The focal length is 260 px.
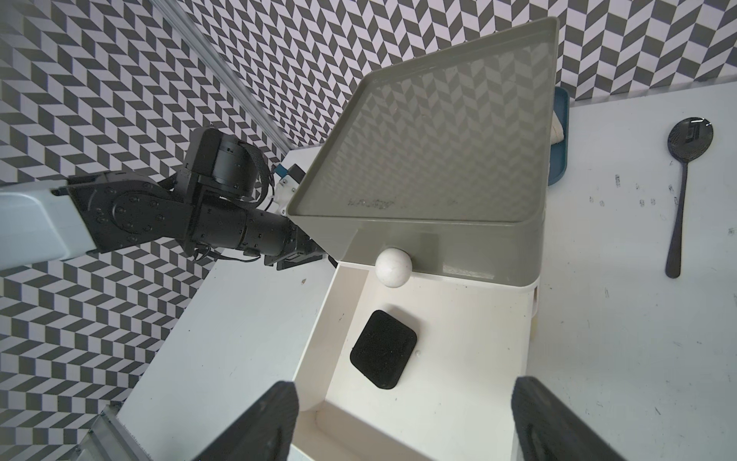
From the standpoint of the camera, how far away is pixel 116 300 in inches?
20.93

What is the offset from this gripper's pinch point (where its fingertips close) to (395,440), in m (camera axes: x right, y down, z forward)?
(0.002, 0.118, 0.140)

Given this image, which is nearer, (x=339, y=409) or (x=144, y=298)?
(x=339, y=409)

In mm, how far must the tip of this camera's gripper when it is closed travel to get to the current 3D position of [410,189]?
119

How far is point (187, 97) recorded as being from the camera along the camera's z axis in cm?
61.7

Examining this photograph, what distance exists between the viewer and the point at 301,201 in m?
0.228

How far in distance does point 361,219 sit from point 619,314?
29.3cm

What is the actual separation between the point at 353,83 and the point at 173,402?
2.180 ft

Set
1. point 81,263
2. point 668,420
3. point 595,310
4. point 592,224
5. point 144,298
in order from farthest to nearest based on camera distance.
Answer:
point 144,298, point 81,263, point 592,224, point 595,310, point 668,420

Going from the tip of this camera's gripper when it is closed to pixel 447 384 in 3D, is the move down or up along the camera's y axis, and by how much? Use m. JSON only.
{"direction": "down", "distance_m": 0.071}

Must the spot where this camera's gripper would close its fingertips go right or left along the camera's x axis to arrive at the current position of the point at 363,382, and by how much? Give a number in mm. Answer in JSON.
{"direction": "left", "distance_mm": 30}

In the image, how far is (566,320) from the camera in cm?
28.7

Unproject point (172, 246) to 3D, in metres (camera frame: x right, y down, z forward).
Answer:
(-0.509, 0.013, 0.606)

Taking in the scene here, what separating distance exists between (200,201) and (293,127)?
0.521 meters

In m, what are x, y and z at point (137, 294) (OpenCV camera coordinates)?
(-0.545, 0.109, 0.559)

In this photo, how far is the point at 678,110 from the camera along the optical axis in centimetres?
37.0

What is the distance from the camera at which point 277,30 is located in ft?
1.709

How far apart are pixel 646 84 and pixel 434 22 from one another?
13.24 inches

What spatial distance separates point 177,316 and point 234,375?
1.049ft

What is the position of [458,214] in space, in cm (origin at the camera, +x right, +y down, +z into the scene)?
(4.2, -1.5, 15.1)

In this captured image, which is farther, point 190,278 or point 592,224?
point 190,278

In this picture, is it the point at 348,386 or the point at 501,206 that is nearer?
the point at 501,206

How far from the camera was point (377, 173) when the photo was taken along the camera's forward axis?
0.203 m

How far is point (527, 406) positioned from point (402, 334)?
192 mm

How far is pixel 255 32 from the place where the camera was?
21.37 inches

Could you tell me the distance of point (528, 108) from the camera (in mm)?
169

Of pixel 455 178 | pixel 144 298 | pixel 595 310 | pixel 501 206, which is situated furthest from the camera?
pixel 144 298
